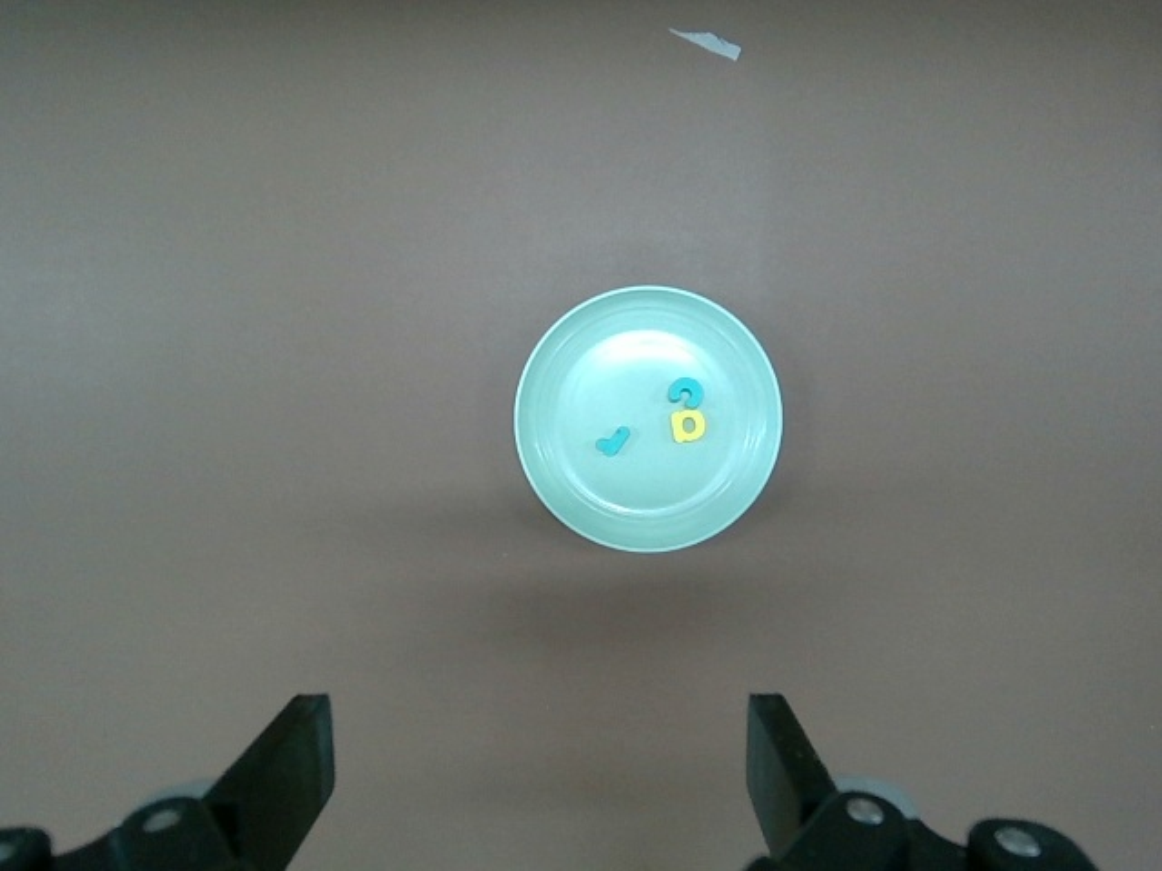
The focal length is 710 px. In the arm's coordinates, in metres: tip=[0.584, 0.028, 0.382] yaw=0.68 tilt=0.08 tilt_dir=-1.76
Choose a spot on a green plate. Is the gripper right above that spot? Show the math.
Green plate: at (647, 418)
Going straight down, the gripper lands at: (603, 455)
Error right in the image ≈ 0.034 m
Error up in the image ≈ 0.028 m
Image right, in the arm's axes = (cos(yaw), sin(yaw)) = (cos(0.68), sin(0.68)) = (0.778, 0.629)
Image up, in the arm's axes = (-sin(yaw), cos(yaw)) = (-0.629, 0.778)
Move = error right · image right + error up · image up = 0.034 · (0.778, 0.629) + 0.028 · (-0.629, 0.778) = (0.009, 0.043) m
Target = tip + move = (0.584, 0.028) + (0.009, 0.043) = (0.593, 0.071) m
Distance to move = √(0.009² + 0.043²) = 0.044 m
Lined up (within 0.02 m)? 0.044 ≥ 0.02, so no
